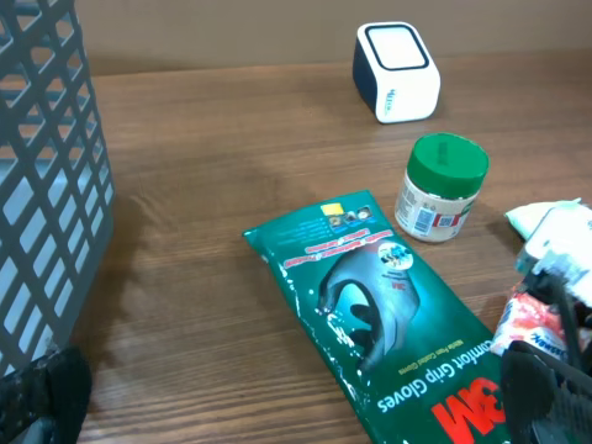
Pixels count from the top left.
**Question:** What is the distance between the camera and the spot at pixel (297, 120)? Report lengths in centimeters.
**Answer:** 52.6 cm

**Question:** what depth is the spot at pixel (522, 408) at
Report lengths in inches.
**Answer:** 3.3 in

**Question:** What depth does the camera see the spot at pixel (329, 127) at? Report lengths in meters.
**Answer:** 0.518 m

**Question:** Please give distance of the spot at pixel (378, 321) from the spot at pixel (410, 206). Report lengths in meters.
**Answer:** 0.119 m

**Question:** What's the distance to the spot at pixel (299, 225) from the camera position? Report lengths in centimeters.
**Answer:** 37.0 cm

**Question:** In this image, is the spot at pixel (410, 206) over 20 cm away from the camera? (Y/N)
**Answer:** Y

